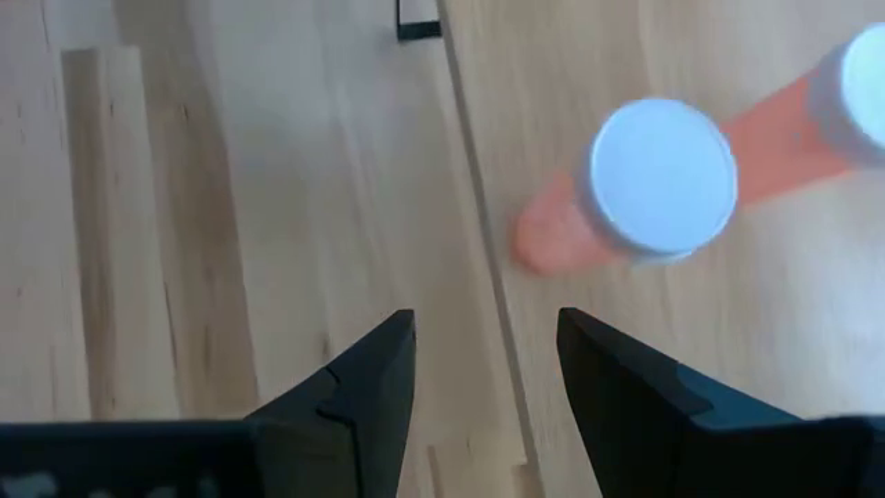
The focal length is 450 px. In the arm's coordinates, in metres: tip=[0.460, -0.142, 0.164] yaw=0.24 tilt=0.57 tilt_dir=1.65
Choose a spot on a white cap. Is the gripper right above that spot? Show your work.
White cap: pixel (658, 179)
Going straight down, the gripper lands at: (442, 335)
Offset right in the picture ≈ 0.019 m
Offset up in the picture ≈ 0.022 m
Picture right, in the arm's axes = (cos(yaw), sin(yaw)) = (cos(0.24), sin(0.24)) = (0.971, 0.238)
Picture up, in the arm's axes = (-sin(yaw), cos(yaw)) = (-0.238, 0.971)
Move = offset right × picture right + offset up × picture up = 0.019 × (0.971, 0.238) + 0.022 × (-0.238, 0.971) = (0.013, 0.026) m
Goal = tip + move = (0.460, -0.142) + (0.013, 0.026) = (0.473, -0.116) m
Length of the move = √(0.013² + 0.026²) = 0.029 m
Lined up (within 0.02 m)? 0.029 ≥ 0.02, so no
